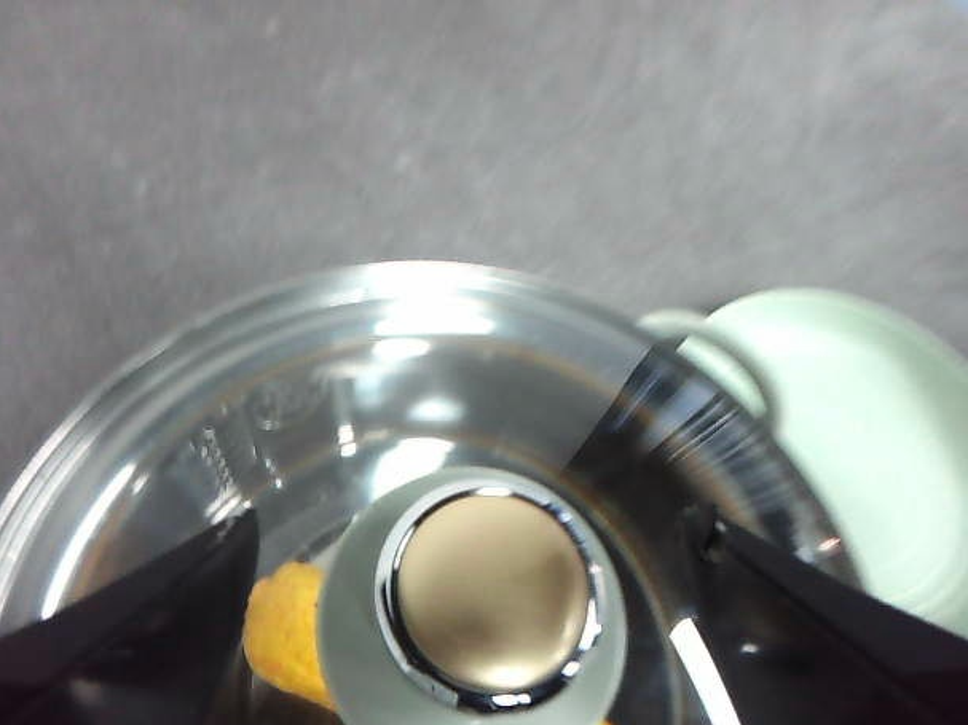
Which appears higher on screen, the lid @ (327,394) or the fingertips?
the lid @ (327,394)

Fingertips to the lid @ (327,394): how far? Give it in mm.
135 mm

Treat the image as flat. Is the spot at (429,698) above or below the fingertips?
below

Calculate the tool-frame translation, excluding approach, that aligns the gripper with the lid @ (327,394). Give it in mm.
left 50 mm, down 22 mm

